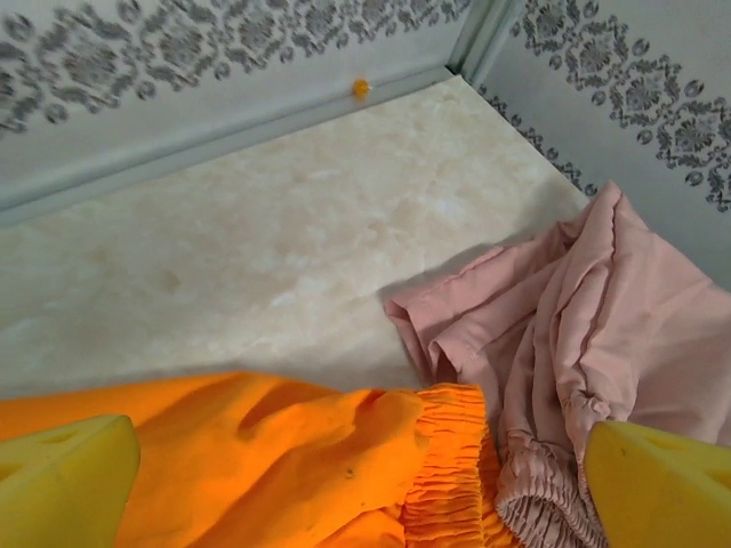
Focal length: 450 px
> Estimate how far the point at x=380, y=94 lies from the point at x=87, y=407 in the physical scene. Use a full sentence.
The straight-line distance between the point at x=87, y=407 and the point at x=380, y=94 is 38.5 centimeters.
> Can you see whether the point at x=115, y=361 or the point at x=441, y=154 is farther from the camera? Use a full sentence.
Looking at the point at x=115, y=361 and the point at x=441, y=154, the one further back is the point at x=441, y=154.
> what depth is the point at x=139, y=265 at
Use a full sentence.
The image puts the point at x=139, y=265 at a depth of 29.3 centimeters.
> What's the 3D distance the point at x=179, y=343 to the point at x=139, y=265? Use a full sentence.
A straight line from the point at x=179, y=343 to the point at x=139, y=265 would be 6.2 centimeters long.
